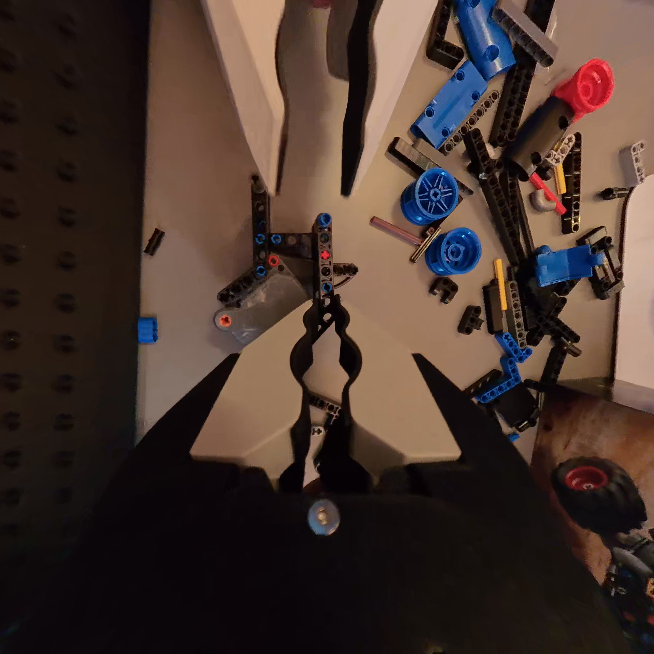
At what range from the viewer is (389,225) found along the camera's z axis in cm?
18.7

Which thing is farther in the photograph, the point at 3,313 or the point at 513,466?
the point at 3,313

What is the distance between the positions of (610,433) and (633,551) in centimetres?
7.0

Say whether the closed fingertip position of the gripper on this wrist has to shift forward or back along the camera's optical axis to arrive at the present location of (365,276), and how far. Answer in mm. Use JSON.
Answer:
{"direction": "forward", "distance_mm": 41}

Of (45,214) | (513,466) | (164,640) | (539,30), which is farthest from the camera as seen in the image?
(539,30)

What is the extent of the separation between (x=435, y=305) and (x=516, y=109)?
14.7cm

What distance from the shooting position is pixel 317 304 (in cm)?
13.9

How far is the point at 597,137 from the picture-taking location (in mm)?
215

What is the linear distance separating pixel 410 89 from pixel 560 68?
121 millimetres

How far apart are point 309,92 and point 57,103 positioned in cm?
13.1

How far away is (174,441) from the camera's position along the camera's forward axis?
66mm

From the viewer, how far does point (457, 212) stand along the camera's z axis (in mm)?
201

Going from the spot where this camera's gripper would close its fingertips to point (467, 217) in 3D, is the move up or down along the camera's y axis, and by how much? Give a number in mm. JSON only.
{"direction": "up", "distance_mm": 66}

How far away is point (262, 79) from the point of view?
81 mm

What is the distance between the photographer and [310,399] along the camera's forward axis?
0.192 meters

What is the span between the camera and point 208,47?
157 mm

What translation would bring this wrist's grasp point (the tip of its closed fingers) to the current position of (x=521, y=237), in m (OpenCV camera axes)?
(0.151, -0.055, 0.060)

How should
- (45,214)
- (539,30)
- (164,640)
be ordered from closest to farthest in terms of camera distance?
(164,640), (45,214), (539,30)

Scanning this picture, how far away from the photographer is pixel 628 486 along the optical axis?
0.178 meters

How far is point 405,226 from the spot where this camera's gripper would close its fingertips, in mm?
90

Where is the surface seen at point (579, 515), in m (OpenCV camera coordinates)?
(0.187, 0.140, 0.203)

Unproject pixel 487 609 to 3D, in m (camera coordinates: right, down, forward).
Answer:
(0.023, 0.041, 0.040)

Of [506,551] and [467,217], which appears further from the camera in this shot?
[467,217]

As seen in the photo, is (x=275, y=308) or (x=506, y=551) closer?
(x=506, y=551)

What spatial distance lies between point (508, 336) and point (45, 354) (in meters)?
0.297

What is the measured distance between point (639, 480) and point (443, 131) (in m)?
0.260

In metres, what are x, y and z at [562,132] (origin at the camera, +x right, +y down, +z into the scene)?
(0.167, -0.139, 0.195)
